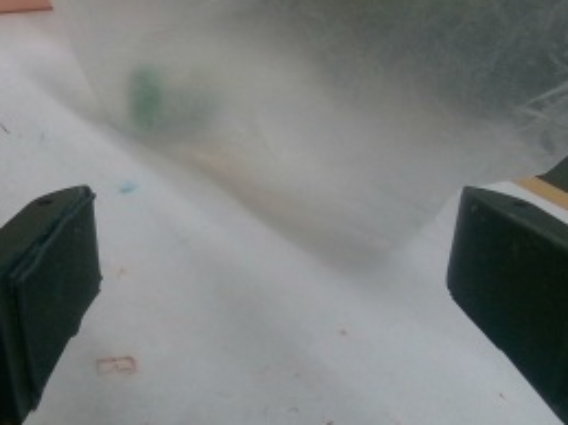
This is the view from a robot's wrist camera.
The extra depth of point 474,358 over point 498,305 is 14 cm.
In the real scene, point 498,305 and point 369,314 are separated by 15 cm, point to point.
From where the picture was taken, point 82,255 is about 9 cm away.
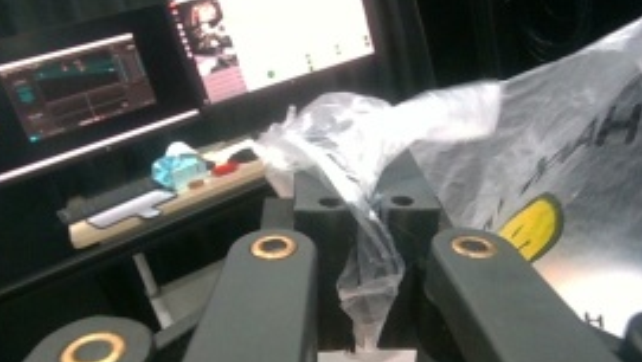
The extra depth of the bag near 366,263 over point 496,337 is 3 cm.
In the real scene, point 17,43 and the bag near 366,263 are separated by 156 cm, point to point.
From where the picture was taken, point 349,60 is about 170 cm away.
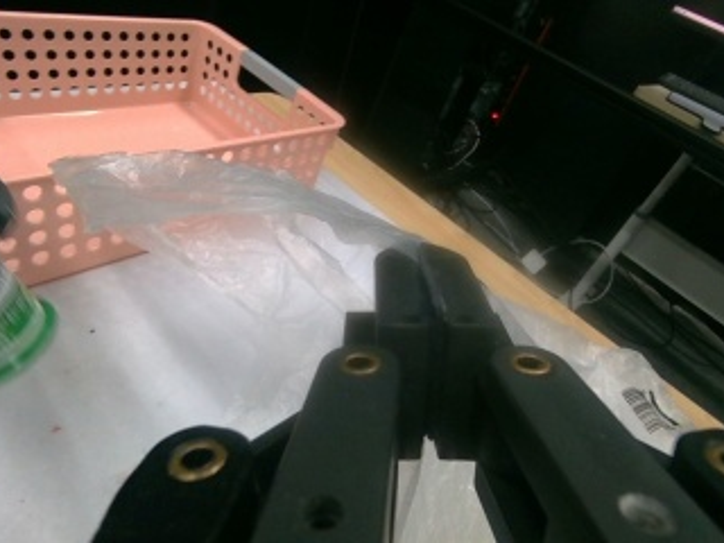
The extra depth of point 5,392 over point 338,372 is 18 cm.
In the real scene, point 589,304 and point 231,415 are separated by 175 cm, point to point.
From where the picture was taken, the basket near 69,35 is about 42 cm away.
